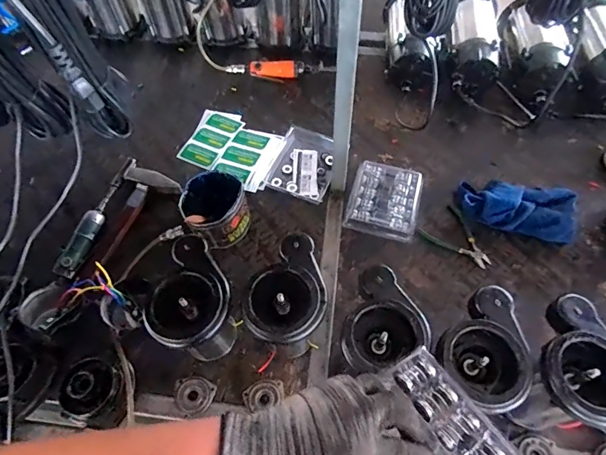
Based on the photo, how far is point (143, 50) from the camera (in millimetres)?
1182

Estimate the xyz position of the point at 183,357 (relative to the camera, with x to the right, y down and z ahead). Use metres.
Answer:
(-0.212, 0.231, 0.723)

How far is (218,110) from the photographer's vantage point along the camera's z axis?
105.1cm

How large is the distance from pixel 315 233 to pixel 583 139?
0.70 meters

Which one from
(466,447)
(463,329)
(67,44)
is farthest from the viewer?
(463,329)

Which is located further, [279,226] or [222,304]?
[279,226]

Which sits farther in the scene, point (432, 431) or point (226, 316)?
point (226, 316)

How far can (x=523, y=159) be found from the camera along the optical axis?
96.7 cm

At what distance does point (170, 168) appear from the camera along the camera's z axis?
3.207 feet

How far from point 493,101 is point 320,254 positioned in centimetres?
61.1

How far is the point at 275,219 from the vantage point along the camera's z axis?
0.87 metres

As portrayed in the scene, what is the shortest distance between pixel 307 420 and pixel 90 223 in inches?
26.58

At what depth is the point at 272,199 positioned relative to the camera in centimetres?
89.2

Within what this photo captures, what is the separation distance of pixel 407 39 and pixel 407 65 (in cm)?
6.1

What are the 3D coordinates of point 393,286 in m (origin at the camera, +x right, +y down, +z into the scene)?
(0.136, 0.089, 0.607)

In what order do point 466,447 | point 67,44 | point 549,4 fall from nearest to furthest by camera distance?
point 466,447 < point 67,44 < point 549,4

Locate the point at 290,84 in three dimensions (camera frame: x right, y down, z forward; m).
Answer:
(-0.032, -0.375, 1.064)

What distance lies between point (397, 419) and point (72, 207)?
0.96 meters

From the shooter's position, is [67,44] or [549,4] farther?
[549,4]

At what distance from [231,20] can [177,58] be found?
0.19 meters

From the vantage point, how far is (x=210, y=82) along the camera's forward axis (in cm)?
108.5

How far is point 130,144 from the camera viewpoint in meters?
1.02

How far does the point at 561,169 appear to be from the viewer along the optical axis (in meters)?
0.95
